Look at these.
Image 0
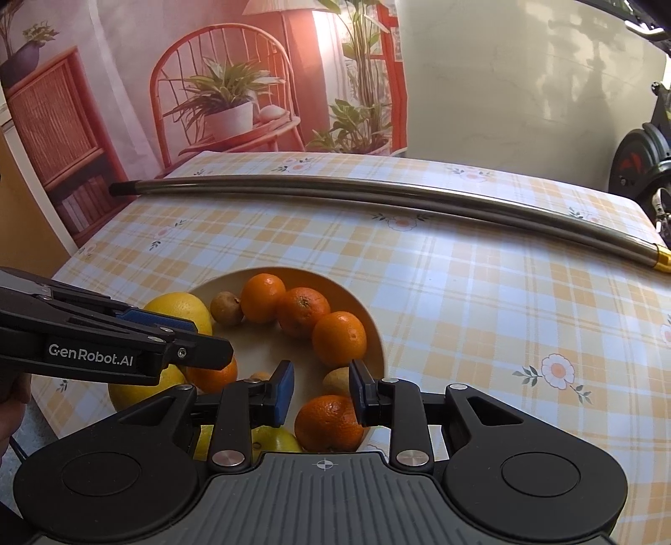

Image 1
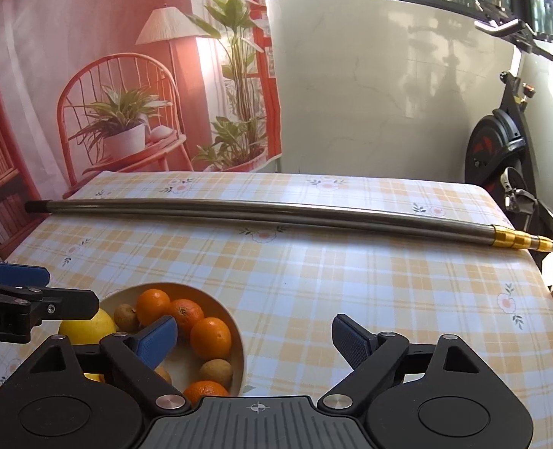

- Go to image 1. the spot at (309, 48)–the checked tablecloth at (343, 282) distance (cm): 125.6
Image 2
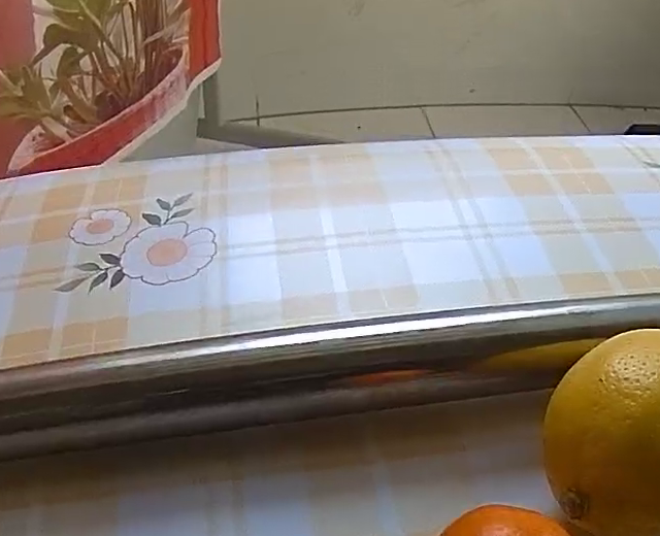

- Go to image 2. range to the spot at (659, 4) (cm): 133.0
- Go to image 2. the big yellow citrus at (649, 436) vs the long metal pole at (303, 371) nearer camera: big yellow citrus
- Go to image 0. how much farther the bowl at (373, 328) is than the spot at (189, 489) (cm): 16.0
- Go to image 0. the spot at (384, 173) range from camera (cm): 41.9
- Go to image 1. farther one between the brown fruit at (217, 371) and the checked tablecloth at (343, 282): checked tablecloth
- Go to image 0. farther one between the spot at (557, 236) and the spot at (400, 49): spot at (400, 49)
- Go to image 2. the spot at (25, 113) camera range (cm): 79.1
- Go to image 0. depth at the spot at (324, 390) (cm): 19.1
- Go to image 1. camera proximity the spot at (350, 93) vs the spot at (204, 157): spot at (204, 157)
